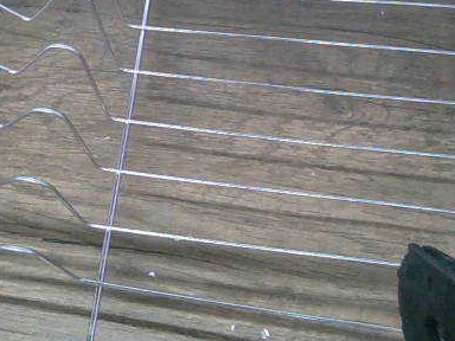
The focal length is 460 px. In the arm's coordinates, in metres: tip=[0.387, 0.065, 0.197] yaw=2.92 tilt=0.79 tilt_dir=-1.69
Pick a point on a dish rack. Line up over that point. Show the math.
Dish rack: pixel (184, 118)
Going straight down, the gripper lands at: (213, 274)
Gap right in the picture ≈ -0.017 m
Gap up in the picture ≈ 0.094 m
Picture right, in the arm's axes = (cos(yaw), sin(yaw)) = (cos(2.92), sin(2.92)) = (-0.976, 0.220)
Picture up, in the arm's axes = (-sin(yaw), cos(yaw)) = (-0.220, -0.976)
Move = gap right × picture right + gap up × picture up = -0.017 × (-0.976, 0.220) + 0.094 × (-0.220, -0.976) = (-0.004, -0.095) m
New position = tip + move = (0.387, 0.065) + (-0.004, -0.095) = (0.383, -0.030) m
Length of the move = √((-0.004)² + (-0.095)²) = 0.095 m
Lined up before the move (within 0.02 m)? 0.095 ≥ 0.02, so no
